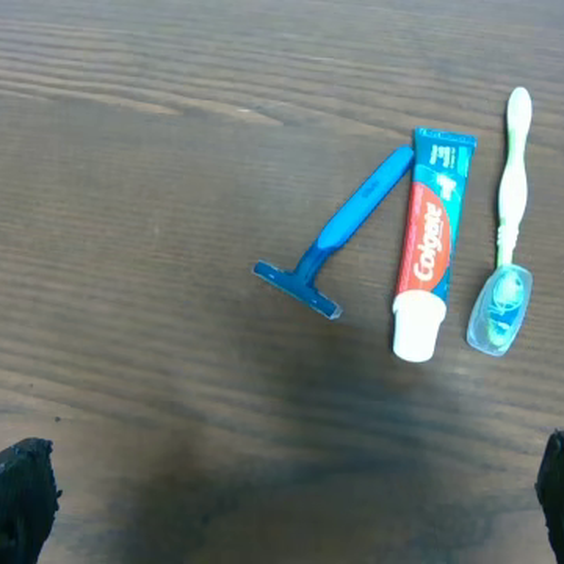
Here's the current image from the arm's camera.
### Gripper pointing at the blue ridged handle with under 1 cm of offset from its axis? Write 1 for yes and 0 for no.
0

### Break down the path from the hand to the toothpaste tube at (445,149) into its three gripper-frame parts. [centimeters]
Should be 8.5 cm to the right, 1.7 cm up and 20.4 cm forward.

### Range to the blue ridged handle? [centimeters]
The blue ridged handle sits about 23.8 cm away.

